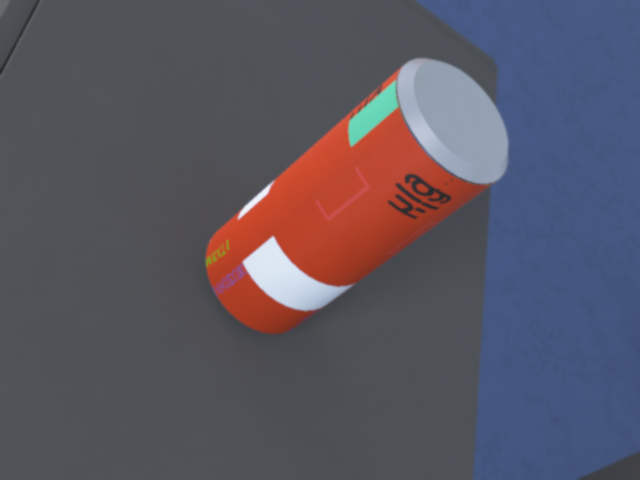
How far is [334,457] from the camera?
0.465m

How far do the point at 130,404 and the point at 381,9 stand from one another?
1.080 feet

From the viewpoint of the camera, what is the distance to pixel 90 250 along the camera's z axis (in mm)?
440

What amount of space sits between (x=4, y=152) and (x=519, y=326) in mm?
2785

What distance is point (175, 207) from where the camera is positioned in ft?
1.571

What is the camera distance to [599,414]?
10.346ft

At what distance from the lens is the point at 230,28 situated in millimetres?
562

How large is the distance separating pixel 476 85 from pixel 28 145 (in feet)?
0.585

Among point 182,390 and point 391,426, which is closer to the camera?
point 182,390

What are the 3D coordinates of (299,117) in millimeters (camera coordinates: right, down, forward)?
(-10, -61, 561)

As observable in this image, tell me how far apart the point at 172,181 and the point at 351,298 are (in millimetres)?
100

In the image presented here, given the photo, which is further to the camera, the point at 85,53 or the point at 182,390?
the point at 85,53

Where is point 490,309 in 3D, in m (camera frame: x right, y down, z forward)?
(0.469, 0.191, 3.080)

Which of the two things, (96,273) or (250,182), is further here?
(250,182)

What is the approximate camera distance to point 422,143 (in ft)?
1.248

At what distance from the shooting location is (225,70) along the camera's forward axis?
1.783 feet

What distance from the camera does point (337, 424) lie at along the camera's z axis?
47.5 cm
